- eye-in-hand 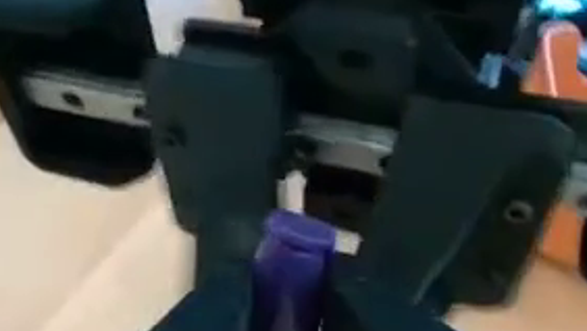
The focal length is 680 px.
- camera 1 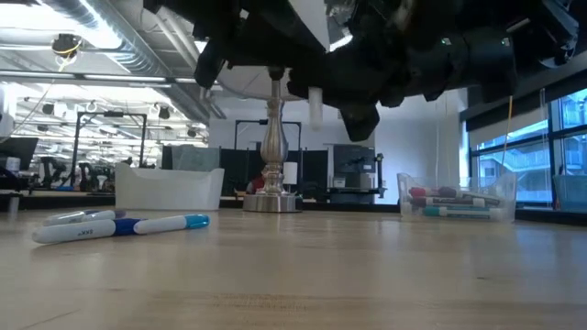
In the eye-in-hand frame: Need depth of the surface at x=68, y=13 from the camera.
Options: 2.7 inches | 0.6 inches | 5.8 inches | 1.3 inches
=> 5.8 inches
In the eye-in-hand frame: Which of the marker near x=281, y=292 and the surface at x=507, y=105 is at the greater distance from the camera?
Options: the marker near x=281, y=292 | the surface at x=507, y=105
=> the surface at x=507, y=105
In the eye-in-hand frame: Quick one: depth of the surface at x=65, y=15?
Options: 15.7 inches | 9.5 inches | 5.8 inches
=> 5.8 inches
